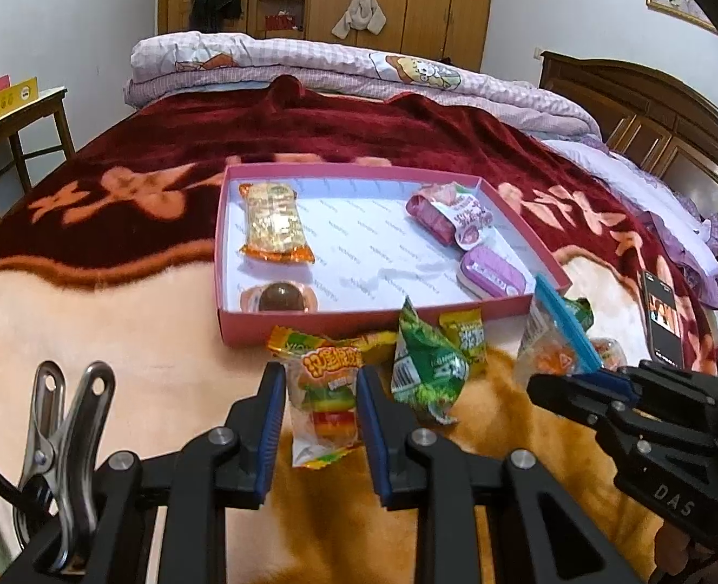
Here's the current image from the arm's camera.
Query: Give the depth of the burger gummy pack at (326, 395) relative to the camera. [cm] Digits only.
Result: 11.5
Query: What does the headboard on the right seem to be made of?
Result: Wood
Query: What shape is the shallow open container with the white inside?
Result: Rectangular
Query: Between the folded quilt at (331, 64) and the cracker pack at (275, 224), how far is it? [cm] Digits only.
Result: 90.4
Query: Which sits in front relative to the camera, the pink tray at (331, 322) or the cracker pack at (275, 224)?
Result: pink tray
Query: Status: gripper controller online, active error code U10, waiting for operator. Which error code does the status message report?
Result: U10
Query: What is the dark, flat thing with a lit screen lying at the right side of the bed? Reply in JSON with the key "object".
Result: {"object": "smartphone"}
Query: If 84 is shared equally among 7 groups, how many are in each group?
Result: Each group gets 12.
